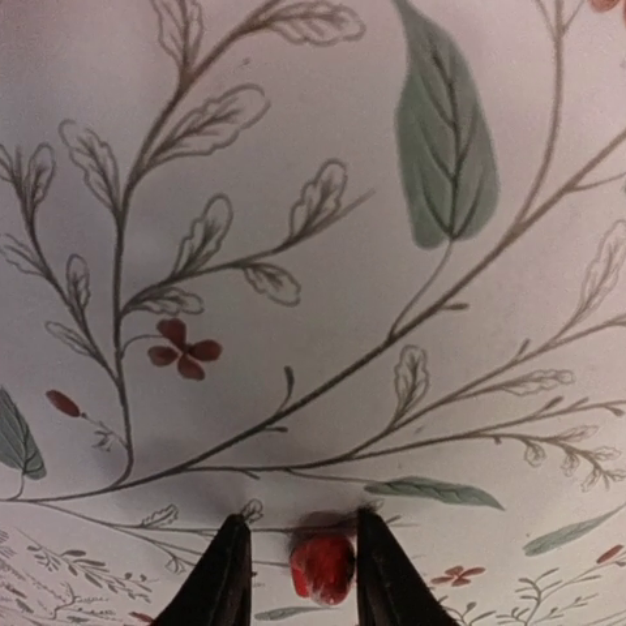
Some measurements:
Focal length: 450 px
fingers to the small red earbud how far
Answer in mm.
12
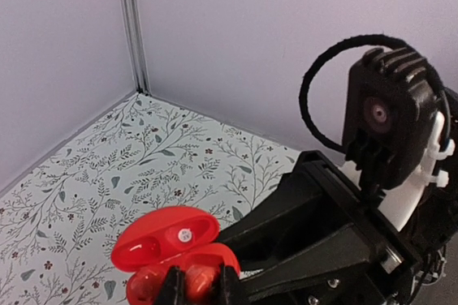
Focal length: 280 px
fingers to the rounded red earbud located at (200, 277) how far
Answer in mm.
5
